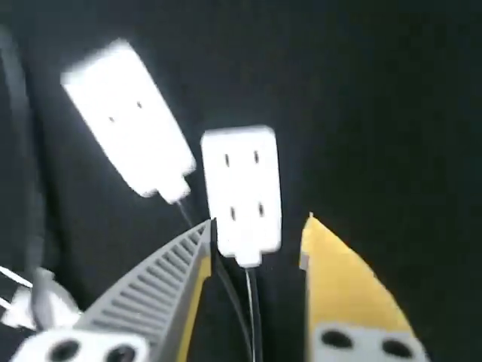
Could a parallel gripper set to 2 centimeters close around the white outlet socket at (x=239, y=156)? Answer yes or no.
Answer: No.
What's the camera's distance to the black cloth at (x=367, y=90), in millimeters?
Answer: Around 153 millimeters.
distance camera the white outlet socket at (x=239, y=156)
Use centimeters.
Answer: The white outlet socket at (x=239, y=156) sits about 15.1 centimeters away.
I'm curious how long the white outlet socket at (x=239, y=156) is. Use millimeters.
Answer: 63 millimeters or so.
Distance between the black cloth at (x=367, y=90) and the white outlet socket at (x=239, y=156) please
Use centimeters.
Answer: Approximately 6.4 centimeters.
